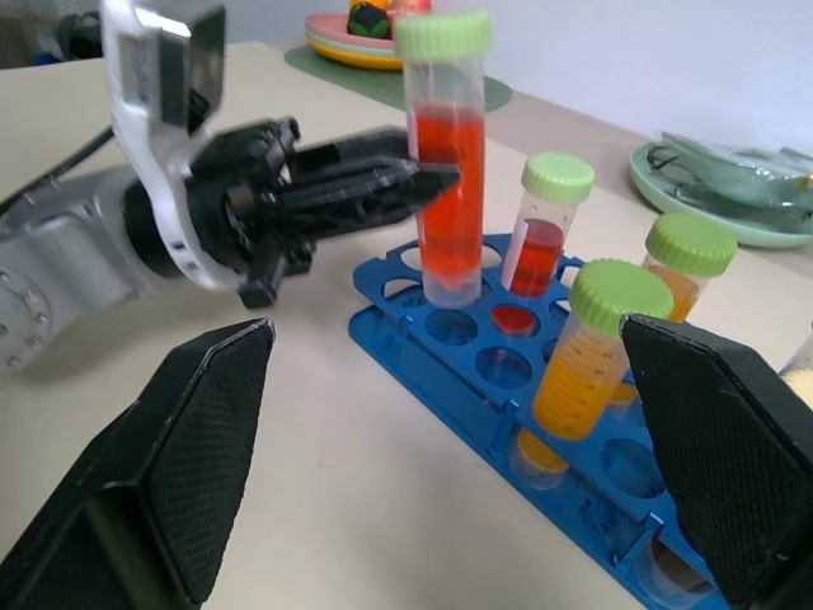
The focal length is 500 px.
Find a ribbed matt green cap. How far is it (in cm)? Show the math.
Position in the image: (430, 37)
Opposite edges: (395, 39), (491, 34)
Apparent size = √((491 - 395)² + (39 - 34)²) = 96 px
Real size ≈ 3.4 cm
Distance from the camera = focal length × real size / apparent size = 500 × 3.4 / 96 = 17.7 cm
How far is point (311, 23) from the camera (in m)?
0.717
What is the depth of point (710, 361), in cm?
7.3
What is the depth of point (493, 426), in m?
0.236
